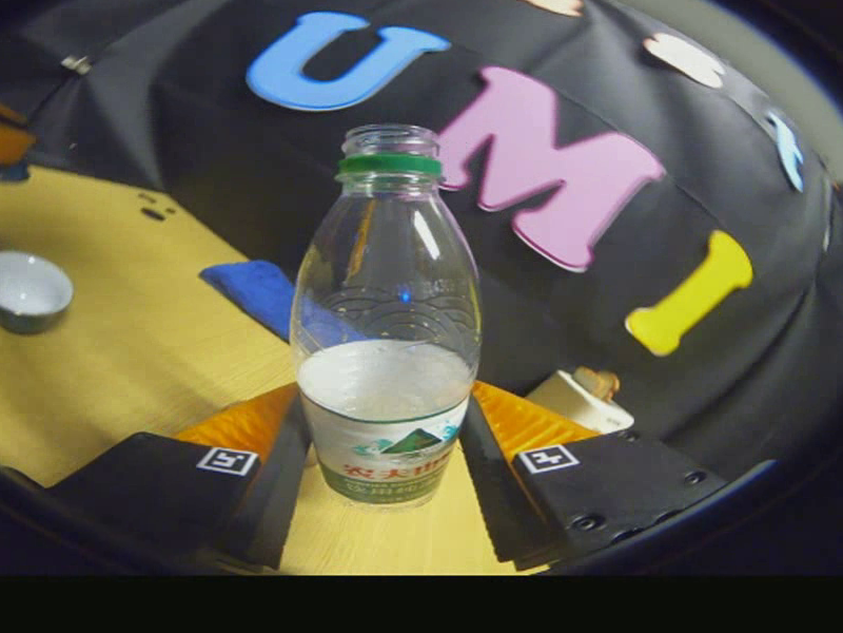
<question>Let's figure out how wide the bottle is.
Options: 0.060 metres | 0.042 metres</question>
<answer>0.060 metres</answer>
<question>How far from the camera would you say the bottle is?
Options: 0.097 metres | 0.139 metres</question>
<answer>0.097 metres</answer>
